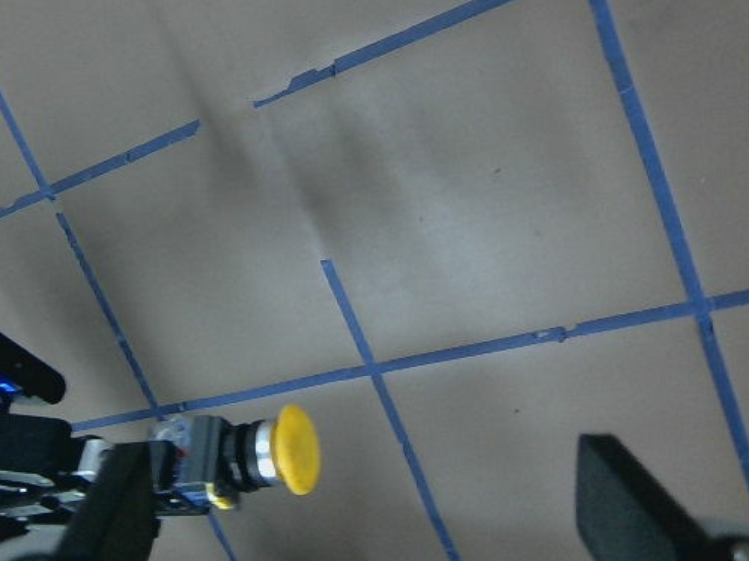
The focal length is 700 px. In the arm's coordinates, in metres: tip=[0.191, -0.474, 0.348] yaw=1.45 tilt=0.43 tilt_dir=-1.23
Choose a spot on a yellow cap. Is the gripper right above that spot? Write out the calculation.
Yellow cap: at (297, 454)
Going straight down, the gripper lands at: (524, 153)
Gap right in the picture ≈ -0.081 m
Gap up in the picture ≈ -0.120 m
Picture right, in the arm's axes = (cos(yaw), sin(yaw)) = (cos(1.45), sin(1.45)) = (0.121, 0.993)
Picture up, in the arm's axes = (-sin(yaw), cos(yaw)) = (-0.993, 0.121)
Move = gap right * picture right + gap up * picture up = -0.081 * (0.121, 0.993) + (-0.120) * (-0.993, 0.121) = (0.109, -0.095) m
Goal = tip + move = (0.191, -0.474) + (0.109, -0.095) = (0.300, -0.569) m
Distance to move = sqrt(0.109^2 + (-0.095)^2) = 0.145 m
Lined up (within 0.02 m)? 0.145 >= 0.02, so no
